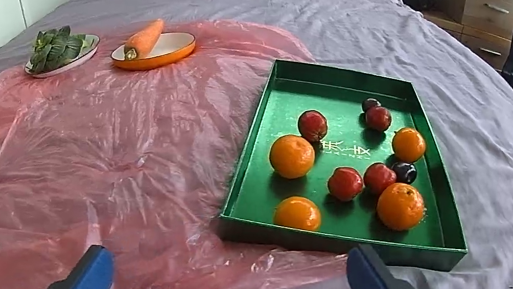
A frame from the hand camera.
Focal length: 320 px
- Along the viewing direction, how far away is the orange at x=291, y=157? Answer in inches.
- approximately 11.8 inches
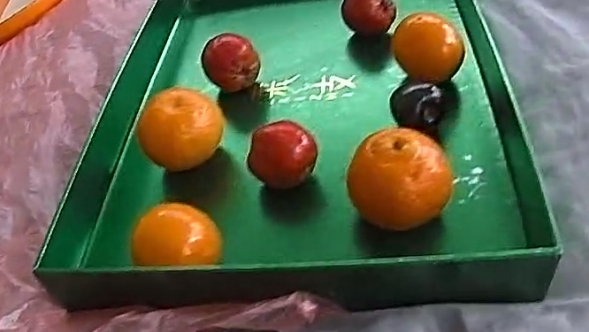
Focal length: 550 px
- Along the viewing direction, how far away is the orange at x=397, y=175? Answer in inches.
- approximately 8.3 inches
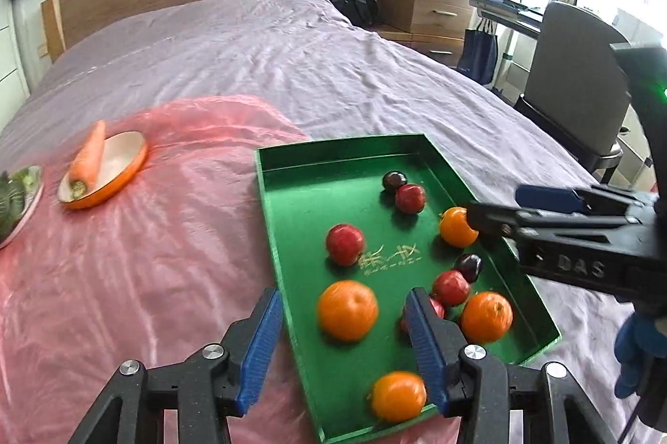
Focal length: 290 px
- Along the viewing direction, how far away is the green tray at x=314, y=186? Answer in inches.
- approximately 13.0 inches
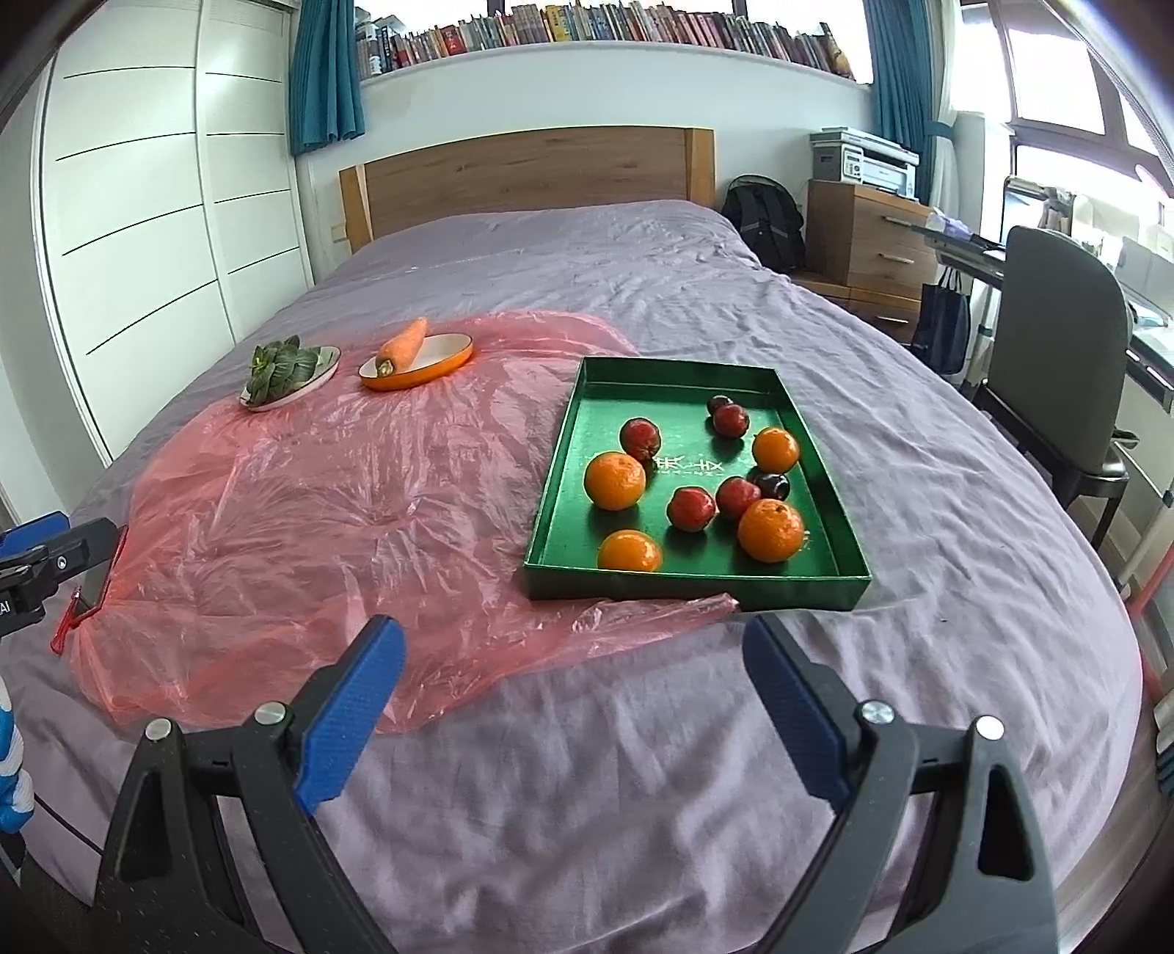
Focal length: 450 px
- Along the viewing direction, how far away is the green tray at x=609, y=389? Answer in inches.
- approximately 19.2 inches
